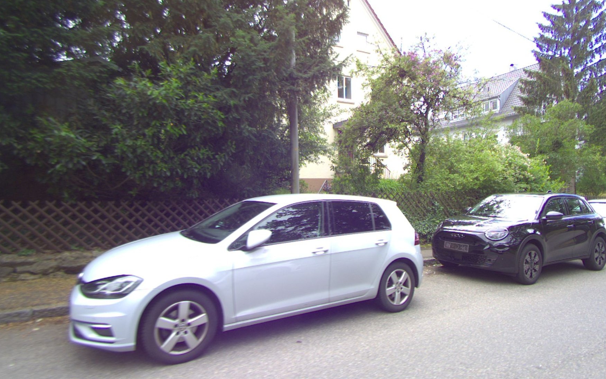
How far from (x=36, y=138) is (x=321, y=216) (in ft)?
13.7

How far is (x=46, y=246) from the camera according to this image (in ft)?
17.4

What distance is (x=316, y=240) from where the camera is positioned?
3688mm

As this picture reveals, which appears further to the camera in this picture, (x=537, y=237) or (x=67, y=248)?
(x=537, y=237)

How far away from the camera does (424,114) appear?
458 inches

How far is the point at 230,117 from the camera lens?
20.9 ft

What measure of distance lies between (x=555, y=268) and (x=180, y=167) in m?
7.45

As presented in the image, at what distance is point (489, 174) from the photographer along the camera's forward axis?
1029 centimetres

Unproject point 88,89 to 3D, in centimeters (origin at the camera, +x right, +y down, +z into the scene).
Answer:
(-351, -157, 569)

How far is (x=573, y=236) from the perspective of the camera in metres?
6.35

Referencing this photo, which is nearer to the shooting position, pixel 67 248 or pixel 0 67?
pixel 0 67

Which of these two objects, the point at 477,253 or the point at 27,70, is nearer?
the point at 27,70

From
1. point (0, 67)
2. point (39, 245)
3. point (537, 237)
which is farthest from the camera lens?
point (537, 237)

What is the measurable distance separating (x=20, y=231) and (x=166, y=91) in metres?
3.16

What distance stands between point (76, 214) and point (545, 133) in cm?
1667

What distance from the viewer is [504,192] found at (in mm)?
11157

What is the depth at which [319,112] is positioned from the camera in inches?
384

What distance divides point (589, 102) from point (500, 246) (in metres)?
25.4

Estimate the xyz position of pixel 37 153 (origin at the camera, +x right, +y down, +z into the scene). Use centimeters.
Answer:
(-394, -51, 518)

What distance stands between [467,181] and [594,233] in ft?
10.9

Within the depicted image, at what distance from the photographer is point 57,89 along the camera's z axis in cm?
530

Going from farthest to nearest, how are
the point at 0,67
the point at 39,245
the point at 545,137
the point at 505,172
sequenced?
1. the point at 545,137
2. the point at 505,172
3. the point at 39,245
4. the point at 0,67

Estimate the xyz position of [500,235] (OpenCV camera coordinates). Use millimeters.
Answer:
(3279, 728, 5539)
